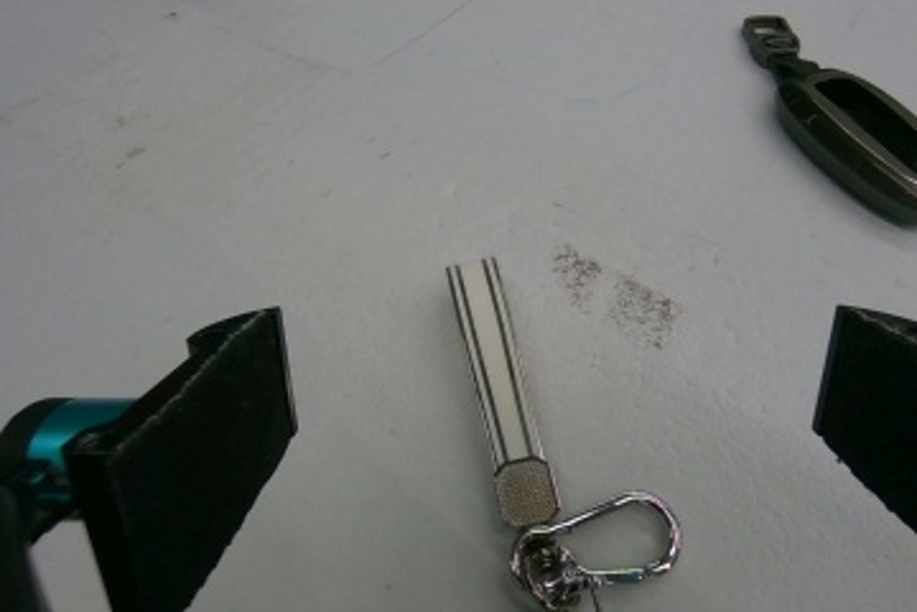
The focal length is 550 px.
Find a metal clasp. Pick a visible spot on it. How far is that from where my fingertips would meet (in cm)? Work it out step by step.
Where the fingertips would meet: at (537, 347), depth ≈ 11.2 cm
Metal clasp: at (556, 580), depth ≈ 13.8 cm
Forward = object depth - fingertip depth = 13.8 - 11.2 = 2.6 cm
Right of the fingertips ≈ 0.7 cm
Down from the fingertips ≈ 6.0 cm
Straight-line distance = sqrt(forward^2 + right^2 + down^2) = sqrt(2.6^2 + 0.7^2 + 6.0^2) = 6.6 cm
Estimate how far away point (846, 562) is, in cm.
14.2
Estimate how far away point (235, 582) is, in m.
0.145
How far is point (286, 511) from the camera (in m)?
0.154
